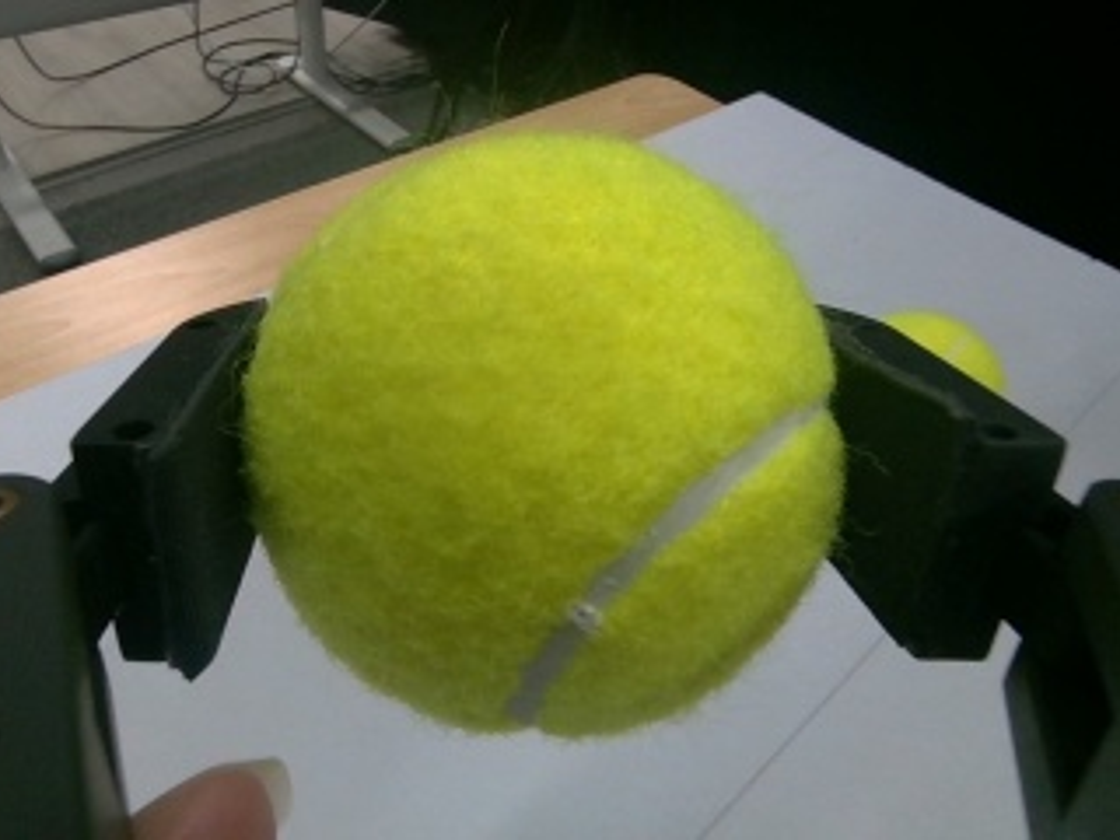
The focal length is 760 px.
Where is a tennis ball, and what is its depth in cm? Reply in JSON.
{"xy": [544, 446], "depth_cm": 7.1}
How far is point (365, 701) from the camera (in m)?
0.25
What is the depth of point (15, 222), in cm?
146.9
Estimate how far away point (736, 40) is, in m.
1.23
